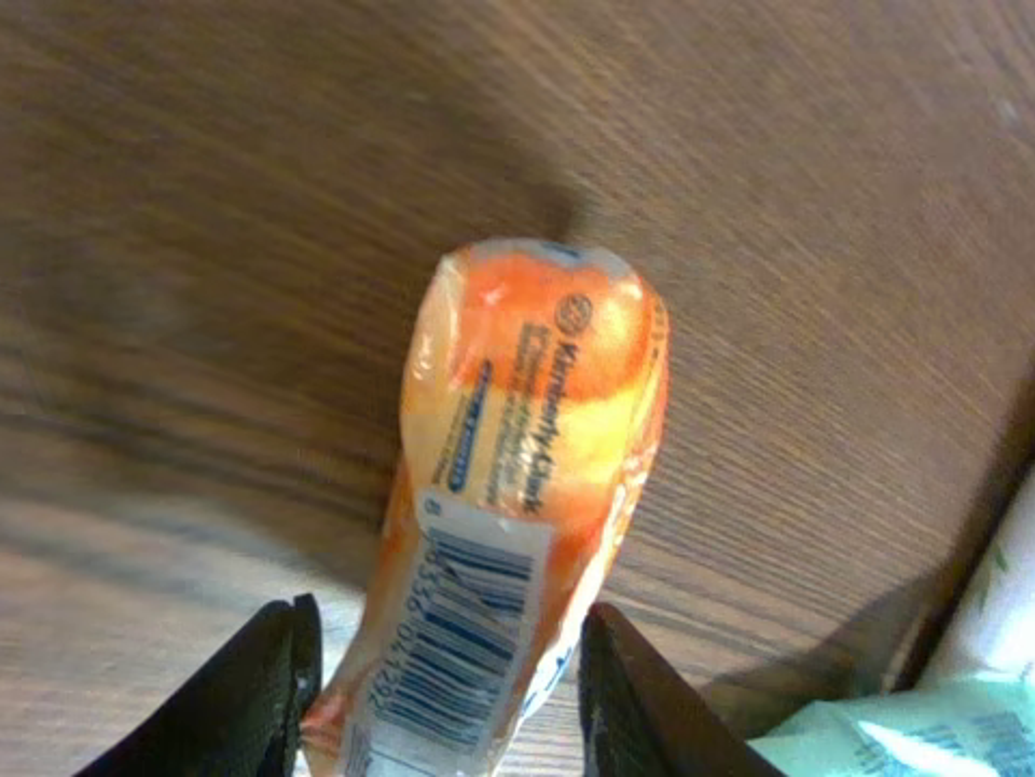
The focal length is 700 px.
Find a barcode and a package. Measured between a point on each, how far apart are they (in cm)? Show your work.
Barcode: pixel (458, 635), depth ≈ 9.4 cm
Package: pixel (533, 380), depth ≈ 8.5 cm
Difference in the image plane ≈ 3.5 cm
Depth difference = 9.4 − 8.5 = 0.9 cm
Distance = √(difference in the image plane² + depth difference²) = √(3.5² + 0.9²) = 3.6 cm
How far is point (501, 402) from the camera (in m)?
0.086
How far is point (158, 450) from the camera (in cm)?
10.3
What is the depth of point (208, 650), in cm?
11.6
